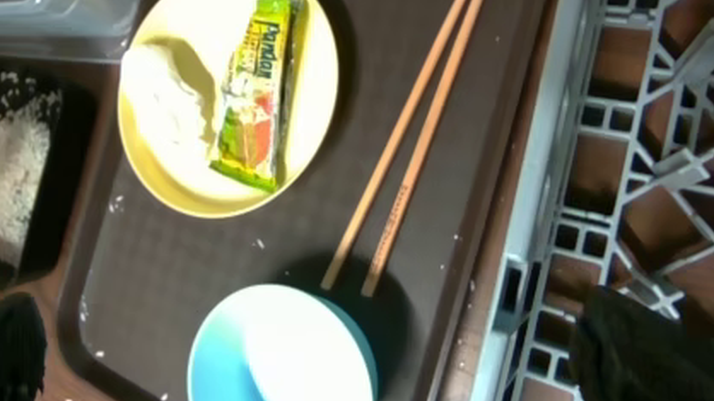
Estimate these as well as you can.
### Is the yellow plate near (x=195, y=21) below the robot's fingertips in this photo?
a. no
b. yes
a

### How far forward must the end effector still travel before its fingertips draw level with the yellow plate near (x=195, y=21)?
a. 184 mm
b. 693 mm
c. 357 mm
c

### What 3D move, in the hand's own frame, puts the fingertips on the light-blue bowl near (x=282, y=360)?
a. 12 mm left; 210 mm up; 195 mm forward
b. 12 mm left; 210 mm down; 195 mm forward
b

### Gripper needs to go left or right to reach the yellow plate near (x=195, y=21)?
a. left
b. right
a

